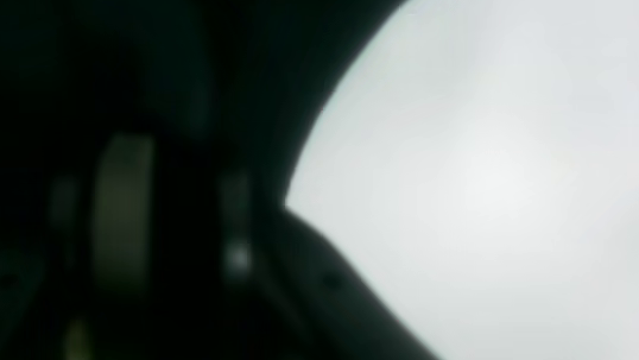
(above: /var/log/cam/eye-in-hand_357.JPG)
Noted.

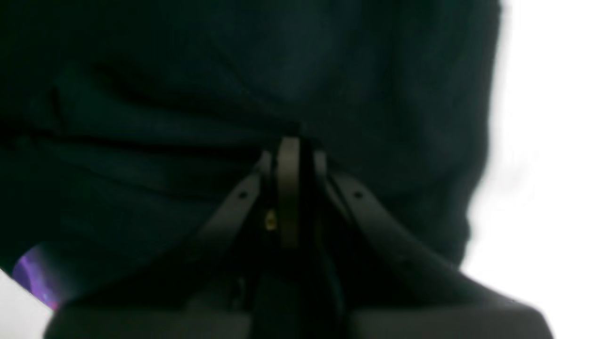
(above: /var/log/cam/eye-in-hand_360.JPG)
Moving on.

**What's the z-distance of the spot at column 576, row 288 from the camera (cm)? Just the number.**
16.3

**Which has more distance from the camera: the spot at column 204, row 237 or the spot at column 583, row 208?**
spot at column 583, row 208

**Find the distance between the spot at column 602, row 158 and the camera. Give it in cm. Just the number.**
16.3

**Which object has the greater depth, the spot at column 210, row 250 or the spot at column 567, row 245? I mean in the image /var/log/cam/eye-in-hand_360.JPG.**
spot at column 567, row 245

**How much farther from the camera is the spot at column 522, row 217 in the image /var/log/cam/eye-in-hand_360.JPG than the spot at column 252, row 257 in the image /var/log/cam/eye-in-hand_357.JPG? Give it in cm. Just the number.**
7.8

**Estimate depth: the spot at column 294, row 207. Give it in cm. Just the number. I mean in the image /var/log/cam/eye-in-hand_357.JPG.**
18.2

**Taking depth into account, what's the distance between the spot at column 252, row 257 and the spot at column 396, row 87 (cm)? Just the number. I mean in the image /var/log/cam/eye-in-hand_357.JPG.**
10.7

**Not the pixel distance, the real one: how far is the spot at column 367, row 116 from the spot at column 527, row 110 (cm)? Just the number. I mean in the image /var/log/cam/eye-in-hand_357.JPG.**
4.2

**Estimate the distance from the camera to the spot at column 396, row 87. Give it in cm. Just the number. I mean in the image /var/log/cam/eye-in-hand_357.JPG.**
18.5

